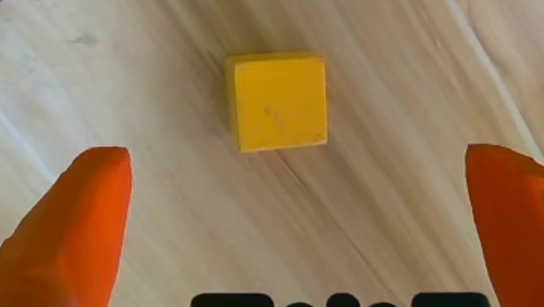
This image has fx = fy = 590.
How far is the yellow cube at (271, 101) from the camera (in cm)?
26.2
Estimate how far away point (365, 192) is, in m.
0.317
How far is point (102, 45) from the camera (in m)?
0.276
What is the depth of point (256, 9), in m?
0.286
